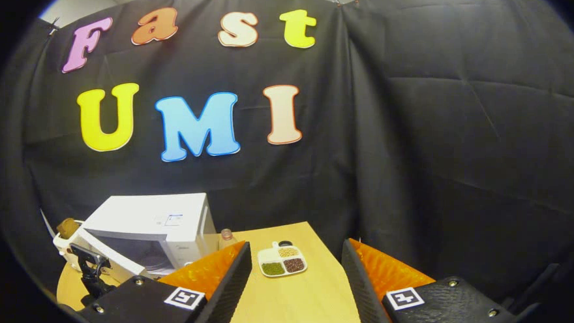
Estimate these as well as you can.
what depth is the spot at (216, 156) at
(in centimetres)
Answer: 83.5 centimetres
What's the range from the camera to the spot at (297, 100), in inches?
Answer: 36.6 inches
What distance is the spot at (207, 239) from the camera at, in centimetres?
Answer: 55.2 centimetres
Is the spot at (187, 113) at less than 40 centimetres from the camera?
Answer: nope
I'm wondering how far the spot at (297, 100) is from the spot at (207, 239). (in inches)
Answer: 29.5 inches
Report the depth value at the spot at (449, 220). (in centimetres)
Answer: 54.5 centimetres
